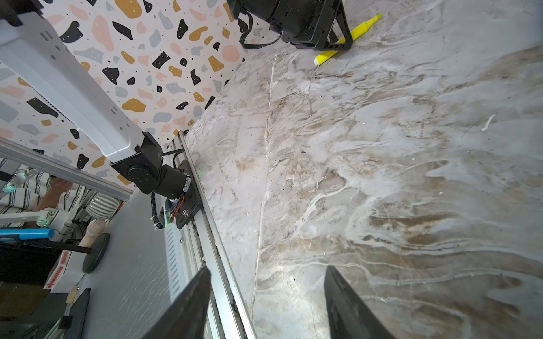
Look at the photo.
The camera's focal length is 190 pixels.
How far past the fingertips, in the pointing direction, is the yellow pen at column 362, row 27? 33.0 centimeters.
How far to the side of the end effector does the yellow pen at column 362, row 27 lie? 16.9 centimeters to the right.
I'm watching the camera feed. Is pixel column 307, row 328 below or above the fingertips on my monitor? Below.
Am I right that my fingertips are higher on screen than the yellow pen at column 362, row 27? No.
